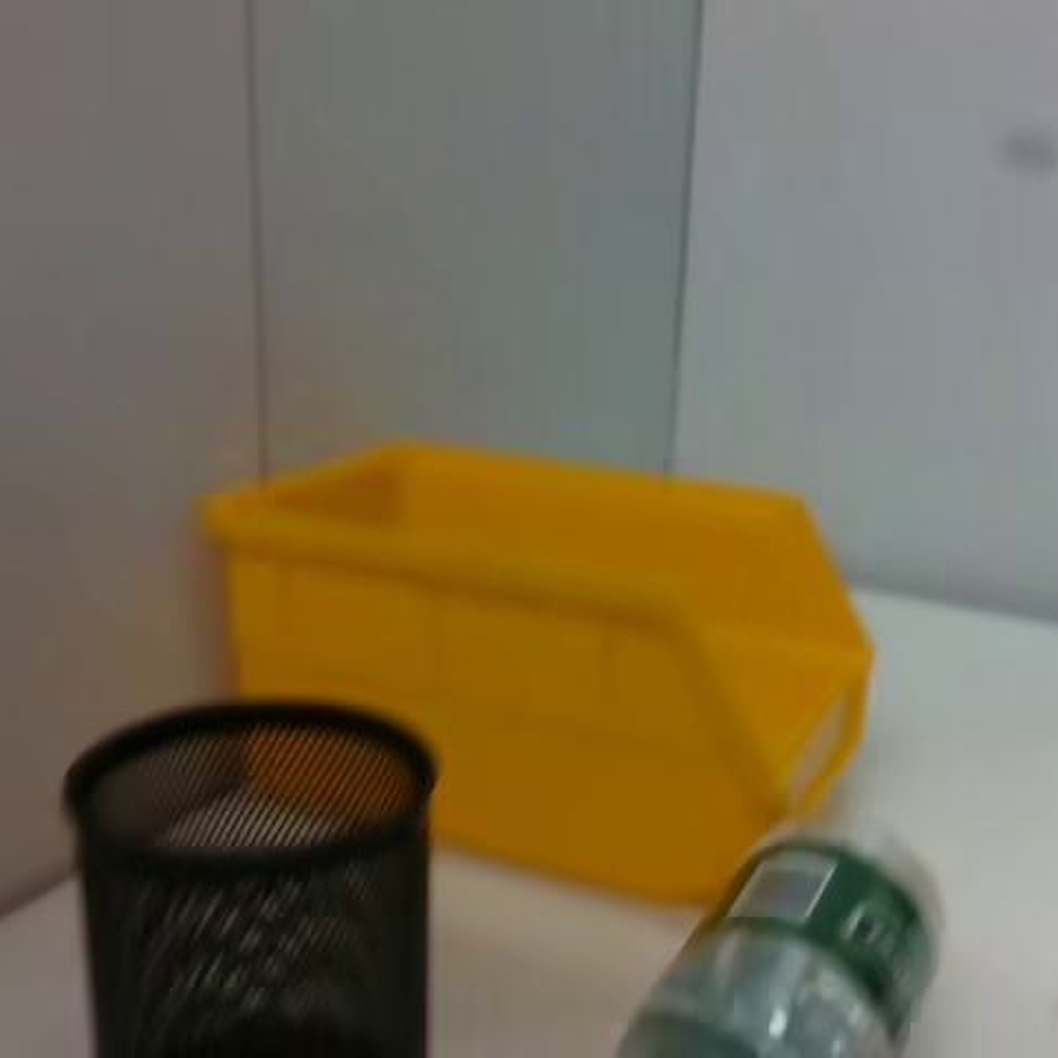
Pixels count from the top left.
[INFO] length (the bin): 24 centimetres
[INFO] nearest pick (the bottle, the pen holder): The pen holder
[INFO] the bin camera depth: 44 centimetres
